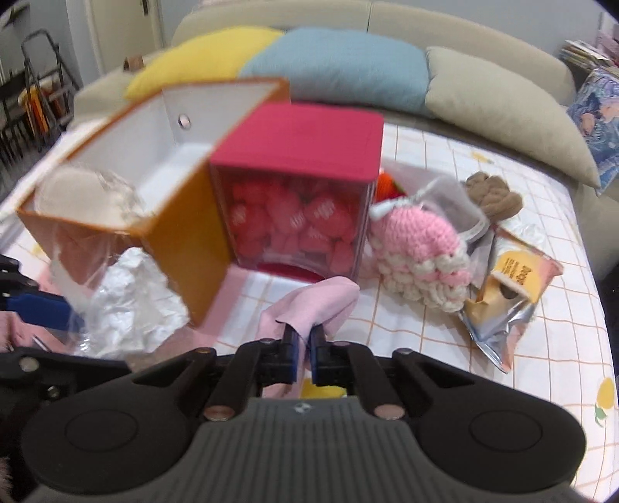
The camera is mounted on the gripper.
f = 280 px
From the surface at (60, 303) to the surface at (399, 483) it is 153 mm.
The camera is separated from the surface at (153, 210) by 332 mm.
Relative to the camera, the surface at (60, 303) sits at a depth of 104 mm.
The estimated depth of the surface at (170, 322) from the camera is 122 mm.
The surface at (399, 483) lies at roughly 36 mm from the camera.
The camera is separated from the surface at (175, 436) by 45 mm.
